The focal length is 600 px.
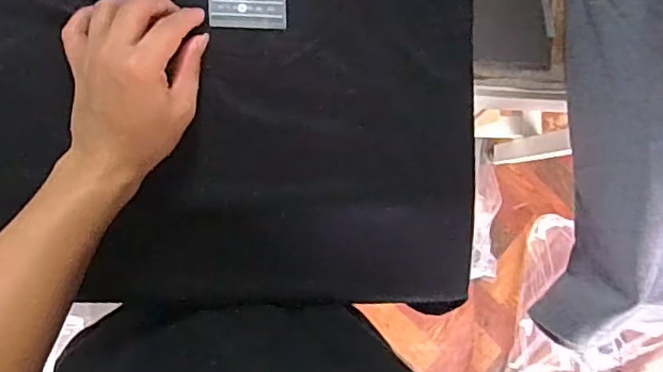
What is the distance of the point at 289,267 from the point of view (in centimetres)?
51.8

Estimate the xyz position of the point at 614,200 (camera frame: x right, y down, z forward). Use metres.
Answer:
(0.260, 0.012, 0.597)

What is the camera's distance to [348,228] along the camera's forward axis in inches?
20.79

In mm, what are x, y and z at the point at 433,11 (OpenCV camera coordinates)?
(86, -150, 519)

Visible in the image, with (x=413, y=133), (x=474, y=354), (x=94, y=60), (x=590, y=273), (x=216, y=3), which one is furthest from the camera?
(x=474, y=354)

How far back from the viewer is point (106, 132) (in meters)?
0.394

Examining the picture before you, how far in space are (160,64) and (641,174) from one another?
1.410 ft

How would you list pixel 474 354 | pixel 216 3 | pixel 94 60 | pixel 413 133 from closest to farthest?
pixel 94 60 < pixel 216 3 < pixel 413 133 < pixel 474 354

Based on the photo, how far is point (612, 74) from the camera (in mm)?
592

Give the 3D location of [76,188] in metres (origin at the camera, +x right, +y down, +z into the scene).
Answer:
(-0.170, 0.002, 0.386)

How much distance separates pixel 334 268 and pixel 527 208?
1.174 meters

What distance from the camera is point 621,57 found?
583 millimetres

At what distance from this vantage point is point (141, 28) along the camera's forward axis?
0.414 meters

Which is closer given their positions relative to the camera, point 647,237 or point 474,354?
point 647,237

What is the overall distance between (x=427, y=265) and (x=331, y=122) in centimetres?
14.7

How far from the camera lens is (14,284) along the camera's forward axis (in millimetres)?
347

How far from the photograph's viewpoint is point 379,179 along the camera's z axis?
530mm

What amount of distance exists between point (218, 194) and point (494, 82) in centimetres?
32.5

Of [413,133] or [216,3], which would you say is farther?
[413,133]

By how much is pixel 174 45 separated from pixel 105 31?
50mm

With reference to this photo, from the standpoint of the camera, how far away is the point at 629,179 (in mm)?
581

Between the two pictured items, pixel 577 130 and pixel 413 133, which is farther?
pixel 577 130

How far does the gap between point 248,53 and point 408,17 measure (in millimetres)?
140
